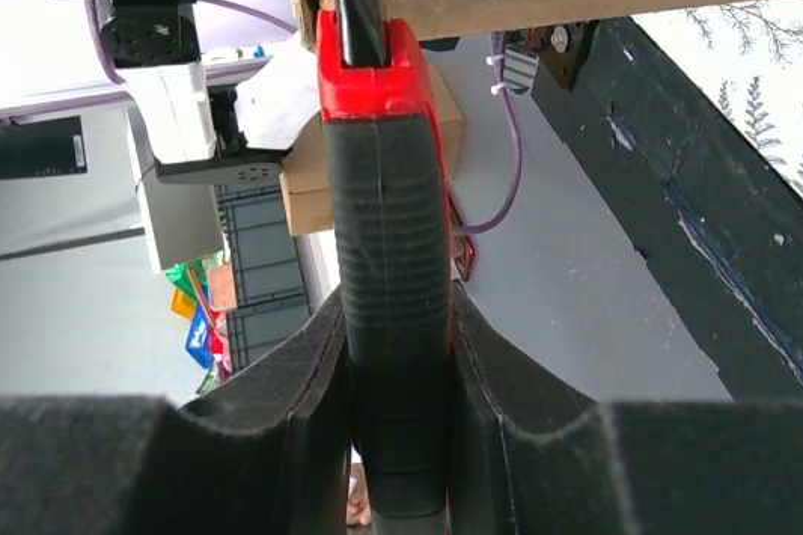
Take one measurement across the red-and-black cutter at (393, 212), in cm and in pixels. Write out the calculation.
Real span: about 1.5 cm
Endpoints: (335, 218), (445, 207)
Apparent span = sqrt((445 - 335)^2 + (218 - 207)^2) = 111 px
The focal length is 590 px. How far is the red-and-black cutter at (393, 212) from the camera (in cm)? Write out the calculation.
Depth = focal length * real span / apparent span = 590 * 1.5 / 111 = 8.0 cm
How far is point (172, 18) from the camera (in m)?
0.36
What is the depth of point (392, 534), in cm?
10.0
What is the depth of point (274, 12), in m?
0.75
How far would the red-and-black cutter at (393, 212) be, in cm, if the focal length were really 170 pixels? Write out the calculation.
Depth = focal length * real span / apparent span = 170 * 1.5 / 111 = 2.3 cm
